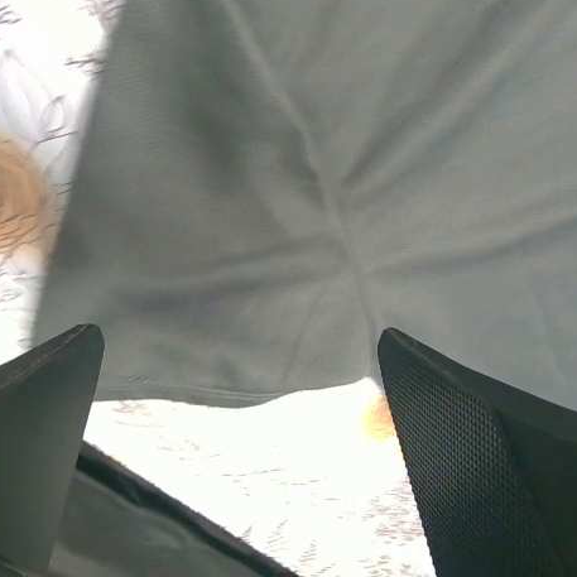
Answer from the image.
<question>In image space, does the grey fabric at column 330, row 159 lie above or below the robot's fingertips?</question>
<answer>Above.</answer>
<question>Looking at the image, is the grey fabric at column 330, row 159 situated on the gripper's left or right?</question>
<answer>right</answer>
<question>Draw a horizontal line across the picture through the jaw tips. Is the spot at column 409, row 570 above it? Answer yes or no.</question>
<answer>No.</answer>
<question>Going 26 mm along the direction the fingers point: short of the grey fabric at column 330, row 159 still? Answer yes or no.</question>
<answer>Yes.</answer>
